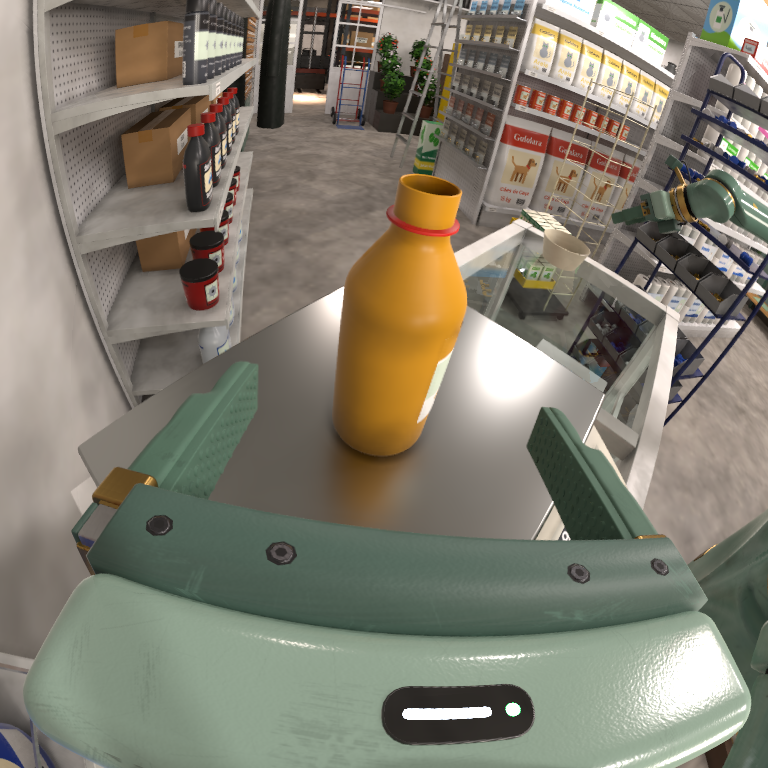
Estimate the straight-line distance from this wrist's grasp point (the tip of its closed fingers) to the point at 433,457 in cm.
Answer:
12.4

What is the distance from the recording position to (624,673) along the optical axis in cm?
3.9

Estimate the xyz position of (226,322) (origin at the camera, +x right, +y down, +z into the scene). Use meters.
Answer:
(-0.500, -0.195, 1.189)

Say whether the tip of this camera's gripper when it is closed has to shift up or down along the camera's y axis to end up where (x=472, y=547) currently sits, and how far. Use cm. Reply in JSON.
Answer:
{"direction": "down", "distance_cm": 1.9}

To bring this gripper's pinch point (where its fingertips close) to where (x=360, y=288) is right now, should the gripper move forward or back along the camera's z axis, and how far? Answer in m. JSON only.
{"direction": "forward", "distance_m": 0.028}

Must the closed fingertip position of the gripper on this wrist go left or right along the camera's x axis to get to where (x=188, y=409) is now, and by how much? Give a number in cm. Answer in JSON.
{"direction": "left", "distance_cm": 6.4}

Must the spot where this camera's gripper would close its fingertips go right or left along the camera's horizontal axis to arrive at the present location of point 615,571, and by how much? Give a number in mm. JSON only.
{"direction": "right", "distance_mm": 36}

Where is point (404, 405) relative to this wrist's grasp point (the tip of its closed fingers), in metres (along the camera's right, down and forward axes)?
(0.005, 0.003, 0.067)

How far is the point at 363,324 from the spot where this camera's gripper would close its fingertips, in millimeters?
52

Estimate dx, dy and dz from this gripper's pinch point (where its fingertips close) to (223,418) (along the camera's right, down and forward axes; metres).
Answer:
(-0.054, 0.001, -0.042)

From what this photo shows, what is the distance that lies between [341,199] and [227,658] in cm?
338.9

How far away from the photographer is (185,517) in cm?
5.7

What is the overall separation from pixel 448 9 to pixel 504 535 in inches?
311.24

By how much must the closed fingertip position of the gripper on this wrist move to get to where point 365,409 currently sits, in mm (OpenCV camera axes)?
(-17, 5, 72)

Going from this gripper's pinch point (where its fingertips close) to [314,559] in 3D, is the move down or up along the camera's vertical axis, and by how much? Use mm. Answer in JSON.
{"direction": "down", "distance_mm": 17}

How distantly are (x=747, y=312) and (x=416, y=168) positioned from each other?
4433mm

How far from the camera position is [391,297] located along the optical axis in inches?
6.84

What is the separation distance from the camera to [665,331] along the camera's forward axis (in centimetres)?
68.4

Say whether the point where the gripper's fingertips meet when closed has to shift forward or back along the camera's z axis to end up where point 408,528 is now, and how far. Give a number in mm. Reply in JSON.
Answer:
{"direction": "forward", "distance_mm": 76}

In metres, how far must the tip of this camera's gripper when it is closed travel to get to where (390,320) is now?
0.04
